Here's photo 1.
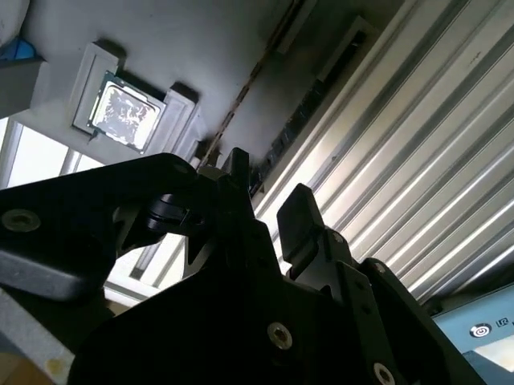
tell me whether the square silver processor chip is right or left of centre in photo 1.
Left
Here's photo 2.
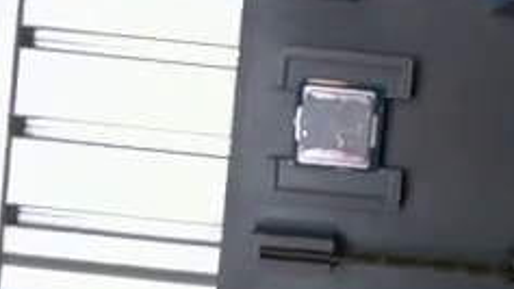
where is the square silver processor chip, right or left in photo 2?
Right
